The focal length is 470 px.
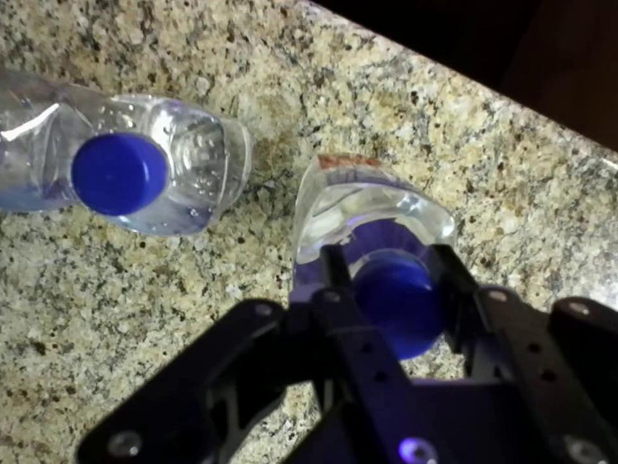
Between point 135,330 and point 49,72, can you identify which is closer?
point 49,72

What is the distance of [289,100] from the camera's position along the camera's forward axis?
13.31 inches

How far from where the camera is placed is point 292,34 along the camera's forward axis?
33.0 cm

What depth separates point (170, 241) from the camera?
1.172 ft

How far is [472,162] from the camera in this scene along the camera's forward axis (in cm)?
34.7

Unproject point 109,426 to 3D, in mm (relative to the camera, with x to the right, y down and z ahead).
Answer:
(-35, 34, 82)

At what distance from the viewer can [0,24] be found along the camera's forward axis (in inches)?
12.91

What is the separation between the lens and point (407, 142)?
1.130 ft

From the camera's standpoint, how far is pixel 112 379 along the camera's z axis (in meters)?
0.378

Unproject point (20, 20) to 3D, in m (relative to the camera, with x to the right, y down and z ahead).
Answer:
(-0.200, -0.147, 0.327)

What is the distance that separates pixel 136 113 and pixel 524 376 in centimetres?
19.1

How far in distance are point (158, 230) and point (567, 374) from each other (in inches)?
7.10

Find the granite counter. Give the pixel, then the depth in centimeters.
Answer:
(51, 309), 36.7 centimeters

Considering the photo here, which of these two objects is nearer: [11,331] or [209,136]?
[209,136]

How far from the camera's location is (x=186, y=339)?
0.372 m

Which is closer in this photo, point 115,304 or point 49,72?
point 49,72

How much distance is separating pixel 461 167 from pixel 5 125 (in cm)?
28.3

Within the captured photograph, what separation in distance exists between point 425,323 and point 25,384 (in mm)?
361
